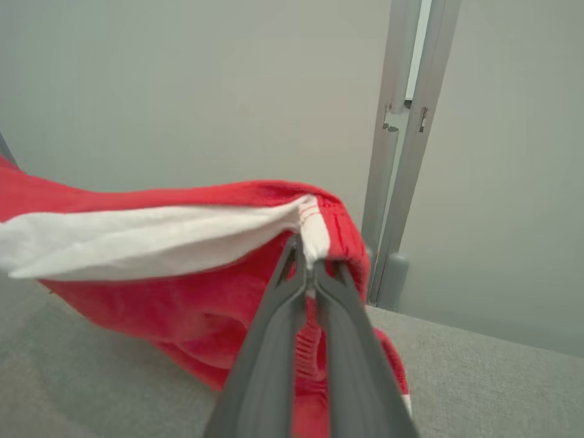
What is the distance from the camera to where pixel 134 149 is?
0.64 metres

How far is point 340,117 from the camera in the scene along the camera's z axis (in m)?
0.46

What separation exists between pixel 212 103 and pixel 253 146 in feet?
0.33

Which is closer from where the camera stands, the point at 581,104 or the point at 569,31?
the point at 569,31

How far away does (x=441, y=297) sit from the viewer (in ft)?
1.87

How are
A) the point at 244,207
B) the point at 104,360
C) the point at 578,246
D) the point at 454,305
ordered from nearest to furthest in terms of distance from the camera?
the point at 244,207, the point at 104,360, the point at 578,246, the point at 454,305

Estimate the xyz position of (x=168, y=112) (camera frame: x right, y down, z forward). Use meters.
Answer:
(-0.231, -0.198, 0.560)

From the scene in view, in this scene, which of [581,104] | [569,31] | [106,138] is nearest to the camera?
[569,31]

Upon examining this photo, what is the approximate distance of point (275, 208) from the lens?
0.347ft

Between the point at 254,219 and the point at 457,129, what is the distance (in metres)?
0.41

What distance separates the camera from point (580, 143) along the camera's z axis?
368 millimetres

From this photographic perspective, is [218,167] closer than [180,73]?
No

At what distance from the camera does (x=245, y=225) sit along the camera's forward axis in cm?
10.8

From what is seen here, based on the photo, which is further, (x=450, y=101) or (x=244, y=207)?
(x=450, y=101)

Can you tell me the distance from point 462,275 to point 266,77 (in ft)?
1.57

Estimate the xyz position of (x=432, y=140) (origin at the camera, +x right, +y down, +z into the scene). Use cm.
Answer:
(20.7, -11.5, 43.4)

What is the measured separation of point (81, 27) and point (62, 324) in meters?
0.54

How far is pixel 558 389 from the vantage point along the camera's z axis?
0.762ft

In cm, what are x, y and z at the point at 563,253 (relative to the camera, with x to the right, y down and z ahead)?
(42.5, 5.4, 44.7)

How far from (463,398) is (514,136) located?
13.62 inches

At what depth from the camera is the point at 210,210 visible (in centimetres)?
11.4

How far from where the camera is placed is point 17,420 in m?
0.20

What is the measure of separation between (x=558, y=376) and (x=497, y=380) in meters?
0.06
